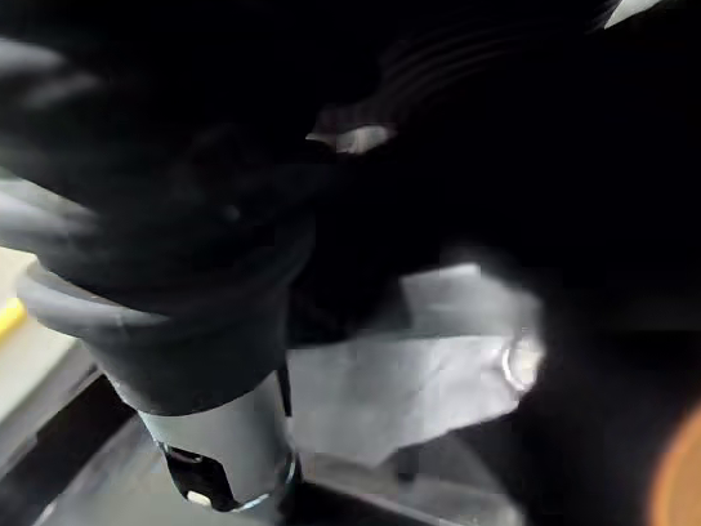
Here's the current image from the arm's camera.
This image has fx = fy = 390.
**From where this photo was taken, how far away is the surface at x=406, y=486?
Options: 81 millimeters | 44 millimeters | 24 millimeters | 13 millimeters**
81 millimeters

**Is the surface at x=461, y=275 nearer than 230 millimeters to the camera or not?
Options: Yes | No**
Yes

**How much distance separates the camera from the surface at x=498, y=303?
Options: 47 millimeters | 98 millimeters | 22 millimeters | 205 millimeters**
98 millimeters

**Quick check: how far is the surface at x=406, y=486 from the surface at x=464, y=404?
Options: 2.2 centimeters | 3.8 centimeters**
2.2 centimeters

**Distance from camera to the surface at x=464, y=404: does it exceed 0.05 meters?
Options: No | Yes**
Yes

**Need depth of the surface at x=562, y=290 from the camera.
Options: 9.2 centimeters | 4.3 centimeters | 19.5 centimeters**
9.2 centimeters

